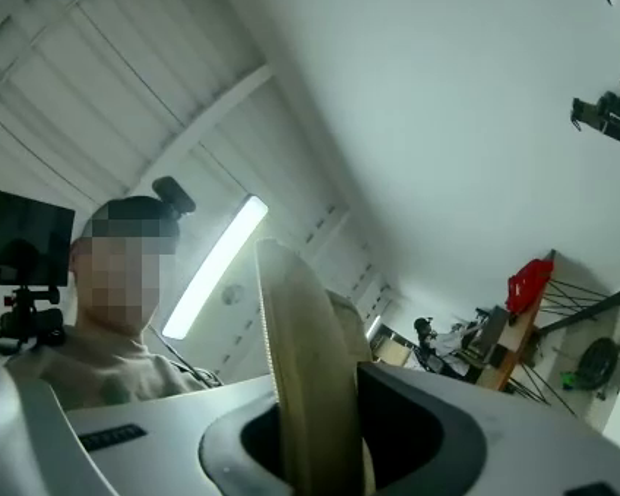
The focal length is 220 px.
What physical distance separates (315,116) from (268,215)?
98.9 centimetres

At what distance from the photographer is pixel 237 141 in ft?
5.367

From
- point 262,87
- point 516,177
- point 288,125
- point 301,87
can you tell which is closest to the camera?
point 516,177

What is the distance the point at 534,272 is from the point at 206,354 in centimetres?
303.9

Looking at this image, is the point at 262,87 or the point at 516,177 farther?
the point at 262,87

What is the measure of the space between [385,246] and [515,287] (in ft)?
6.023

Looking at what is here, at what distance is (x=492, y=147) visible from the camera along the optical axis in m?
0.807

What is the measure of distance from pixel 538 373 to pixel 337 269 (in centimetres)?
295.2

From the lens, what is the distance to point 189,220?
64.94 inches

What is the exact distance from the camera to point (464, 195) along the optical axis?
3.974 ft

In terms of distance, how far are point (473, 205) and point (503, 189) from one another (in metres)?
0.283

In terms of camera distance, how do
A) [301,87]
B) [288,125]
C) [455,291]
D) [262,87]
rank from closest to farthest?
[301,87] → [262,87] → [288,125] → [455,291]

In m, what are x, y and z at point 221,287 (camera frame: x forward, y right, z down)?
(2.071, -0.852, 0.370)

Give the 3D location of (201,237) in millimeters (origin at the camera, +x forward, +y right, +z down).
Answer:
(1765, -895, -86)

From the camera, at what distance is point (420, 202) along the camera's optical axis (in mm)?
1608

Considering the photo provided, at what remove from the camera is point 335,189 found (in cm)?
254.0

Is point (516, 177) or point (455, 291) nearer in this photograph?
point (516, 177)

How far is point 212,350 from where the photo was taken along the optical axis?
2259 millimetres

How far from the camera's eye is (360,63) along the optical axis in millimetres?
938

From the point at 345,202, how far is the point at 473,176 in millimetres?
1650

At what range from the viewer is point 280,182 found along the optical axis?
6.728 ft

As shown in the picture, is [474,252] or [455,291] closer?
[474,252]

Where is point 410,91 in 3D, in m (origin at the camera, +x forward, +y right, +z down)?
(0.895, 0.468, -0.788)
